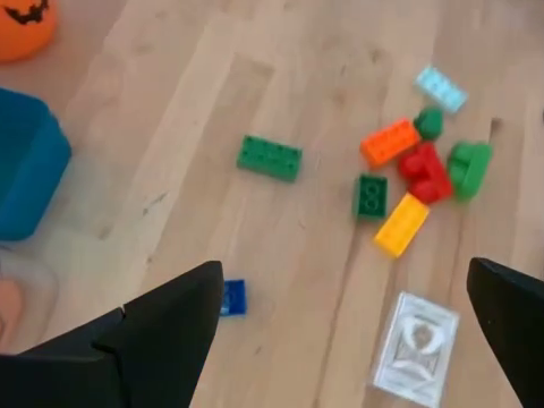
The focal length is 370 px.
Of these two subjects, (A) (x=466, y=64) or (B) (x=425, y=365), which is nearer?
(B) (x=425, y=365)

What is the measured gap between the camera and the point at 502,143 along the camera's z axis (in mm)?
433

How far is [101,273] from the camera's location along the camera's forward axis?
358 mm

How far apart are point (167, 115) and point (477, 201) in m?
0.365

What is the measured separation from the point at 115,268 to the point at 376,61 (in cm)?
38.0

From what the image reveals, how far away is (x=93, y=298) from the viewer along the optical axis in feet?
1.153

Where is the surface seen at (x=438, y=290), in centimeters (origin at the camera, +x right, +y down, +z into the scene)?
(17.7, 9.2, 37.3)

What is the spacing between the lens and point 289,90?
1.416 ft

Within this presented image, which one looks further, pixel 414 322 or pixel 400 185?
pixel 400 185

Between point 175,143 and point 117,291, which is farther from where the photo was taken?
point 175,143

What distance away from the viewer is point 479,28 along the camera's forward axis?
0.485m

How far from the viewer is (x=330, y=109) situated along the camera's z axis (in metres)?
0.428

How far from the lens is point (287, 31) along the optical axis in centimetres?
45.6

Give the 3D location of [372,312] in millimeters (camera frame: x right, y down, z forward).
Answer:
(102, 110, 363)

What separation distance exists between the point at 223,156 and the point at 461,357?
32.4 centimetres

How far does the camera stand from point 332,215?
0.390 meters

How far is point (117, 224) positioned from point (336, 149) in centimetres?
24.1
